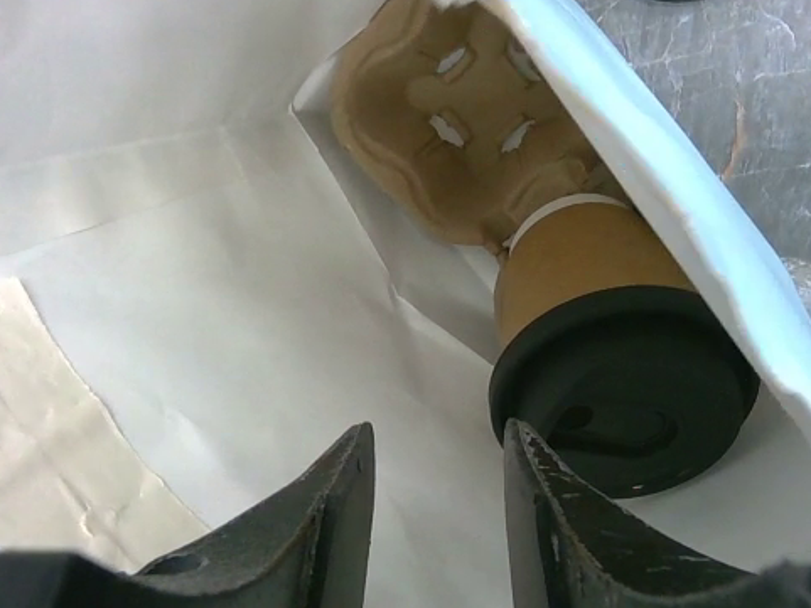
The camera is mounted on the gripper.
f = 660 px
Question: whats the distance gripper tips -> the black lid @ (629, 378)
Answer: 7.8 cm

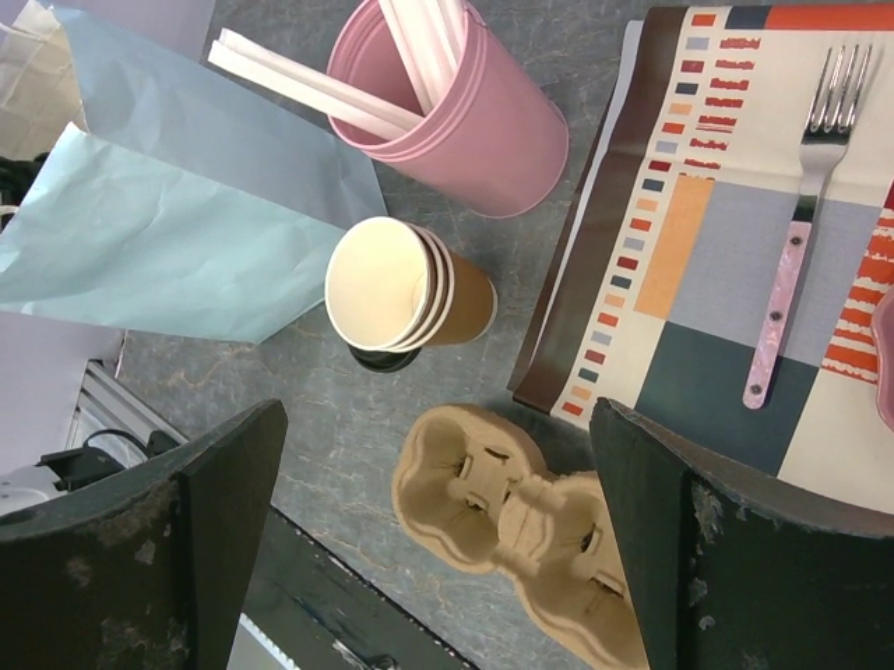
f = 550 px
Question: whats the distance gripper tips -> the placemat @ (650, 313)
Answer: 27.1 cm

